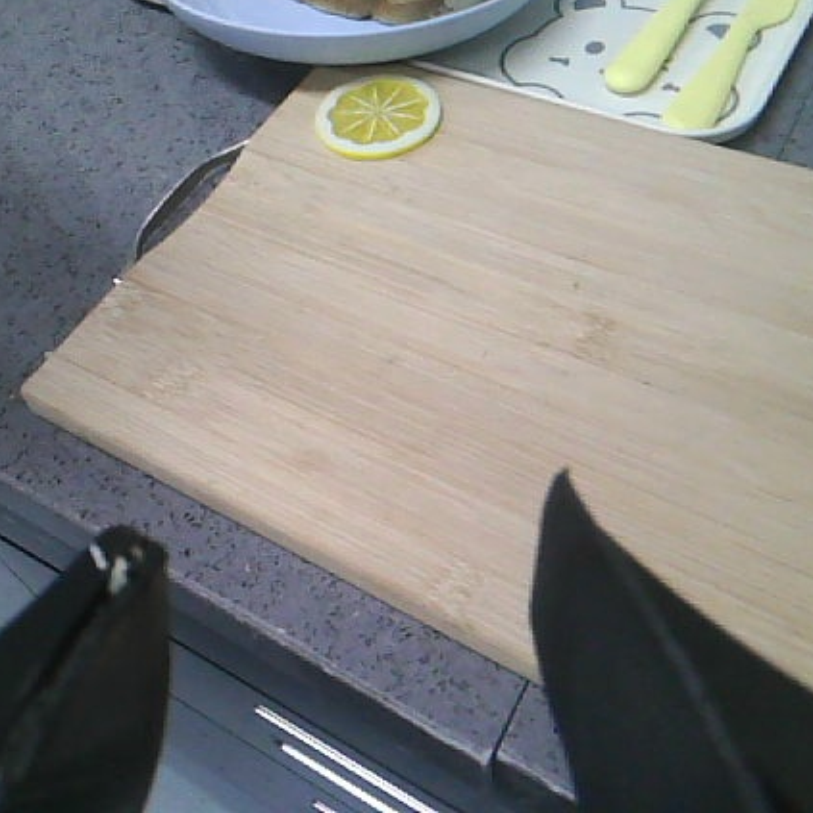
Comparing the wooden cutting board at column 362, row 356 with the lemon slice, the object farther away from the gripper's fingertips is the lemon slice.
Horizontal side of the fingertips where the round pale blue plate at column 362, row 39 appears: right
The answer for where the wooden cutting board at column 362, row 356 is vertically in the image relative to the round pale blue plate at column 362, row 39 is down.
